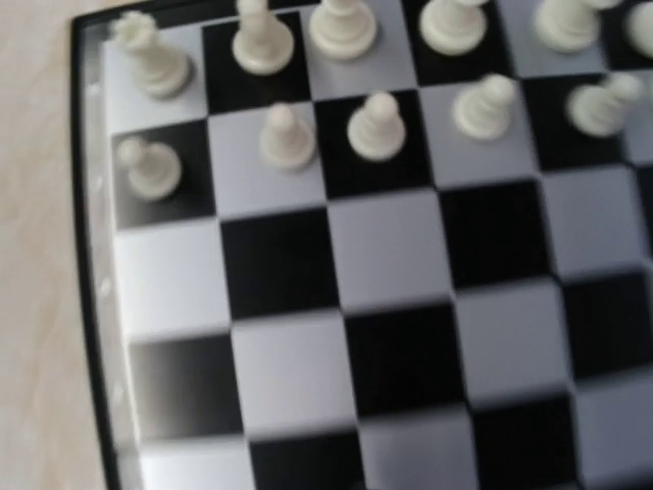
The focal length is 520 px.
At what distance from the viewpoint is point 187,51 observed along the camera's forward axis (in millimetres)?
154

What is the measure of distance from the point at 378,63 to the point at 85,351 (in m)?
0.123

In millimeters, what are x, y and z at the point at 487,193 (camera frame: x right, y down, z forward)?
(48, -15, 146)

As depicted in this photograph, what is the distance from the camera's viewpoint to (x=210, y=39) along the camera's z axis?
0.154 m

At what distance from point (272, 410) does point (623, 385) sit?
0.104 m

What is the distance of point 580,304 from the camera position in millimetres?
142

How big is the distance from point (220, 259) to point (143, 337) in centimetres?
3.2

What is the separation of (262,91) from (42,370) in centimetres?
11.7

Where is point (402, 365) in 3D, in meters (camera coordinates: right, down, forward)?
(0.023, 0.034, 0.142)

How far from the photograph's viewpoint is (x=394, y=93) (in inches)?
5.91

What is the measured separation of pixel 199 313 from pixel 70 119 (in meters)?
0.075

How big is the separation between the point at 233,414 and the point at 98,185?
7.9 cm

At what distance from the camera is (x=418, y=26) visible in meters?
0.152

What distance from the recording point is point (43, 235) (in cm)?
16.5

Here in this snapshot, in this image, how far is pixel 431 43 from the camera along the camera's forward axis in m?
0.148

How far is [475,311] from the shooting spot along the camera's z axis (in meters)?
0.143

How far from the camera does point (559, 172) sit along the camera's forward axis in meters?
0.147

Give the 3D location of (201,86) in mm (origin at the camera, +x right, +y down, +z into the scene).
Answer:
(-36, -48, 152)
